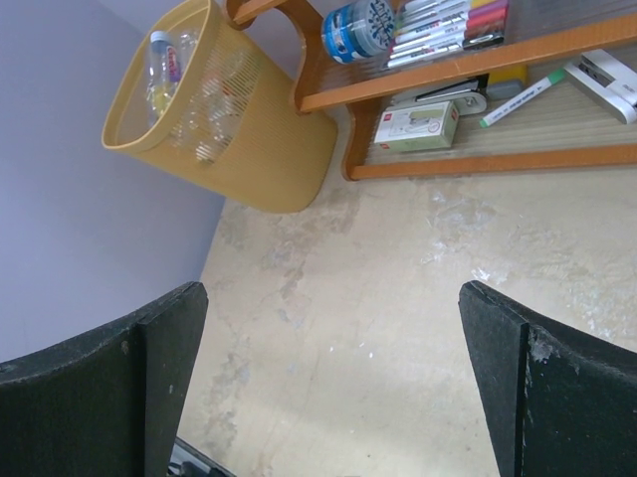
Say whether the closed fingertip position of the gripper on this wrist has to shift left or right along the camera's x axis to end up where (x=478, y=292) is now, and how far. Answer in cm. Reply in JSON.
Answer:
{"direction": "right", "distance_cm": 4.5}

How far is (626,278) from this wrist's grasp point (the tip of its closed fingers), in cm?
39.8

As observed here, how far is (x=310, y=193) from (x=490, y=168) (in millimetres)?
324

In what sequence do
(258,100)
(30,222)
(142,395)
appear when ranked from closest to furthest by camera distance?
(142,395)
(258,100)
(30,222)

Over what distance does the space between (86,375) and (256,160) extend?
0.60 metres

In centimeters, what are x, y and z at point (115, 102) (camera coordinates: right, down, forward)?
(-32.7, -22.0, 70.7)

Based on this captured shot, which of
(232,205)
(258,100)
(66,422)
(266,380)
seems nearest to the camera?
(66,422)

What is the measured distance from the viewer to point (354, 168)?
69.3cm

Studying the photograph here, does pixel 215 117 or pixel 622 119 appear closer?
pixel 622 119

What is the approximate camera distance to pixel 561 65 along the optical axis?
50.3 centimetres

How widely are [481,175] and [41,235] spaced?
722 millimetres

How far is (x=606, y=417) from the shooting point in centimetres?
6.8

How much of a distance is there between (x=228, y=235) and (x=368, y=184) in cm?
35.9

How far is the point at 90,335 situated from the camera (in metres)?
0.10

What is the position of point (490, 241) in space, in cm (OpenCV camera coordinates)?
(21.1, 0.4, 51.8)

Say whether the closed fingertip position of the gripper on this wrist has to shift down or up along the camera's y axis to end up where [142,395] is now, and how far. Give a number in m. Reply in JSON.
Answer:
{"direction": "down", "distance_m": 0.019}

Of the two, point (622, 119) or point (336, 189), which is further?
point (336, 189)

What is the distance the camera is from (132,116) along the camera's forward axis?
0.70 meters

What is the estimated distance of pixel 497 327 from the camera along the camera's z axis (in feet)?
0.38

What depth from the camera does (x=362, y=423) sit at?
21.66 inches

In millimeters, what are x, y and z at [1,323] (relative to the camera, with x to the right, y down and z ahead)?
(-519, 139, 715)

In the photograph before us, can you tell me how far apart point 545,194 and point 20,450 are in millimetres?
535

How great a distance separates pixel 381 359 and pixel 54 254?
0.60 m

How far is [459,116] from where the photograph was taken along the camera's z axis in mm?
591

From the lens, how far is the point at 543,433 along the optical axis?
0.292ft

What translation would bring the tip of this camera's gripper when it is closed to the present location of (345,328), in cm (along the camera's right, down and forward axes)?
(3.5, 11.3, 47.2)

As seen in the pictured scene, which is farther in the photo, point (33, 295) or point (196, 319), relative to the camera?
point (33, 295)
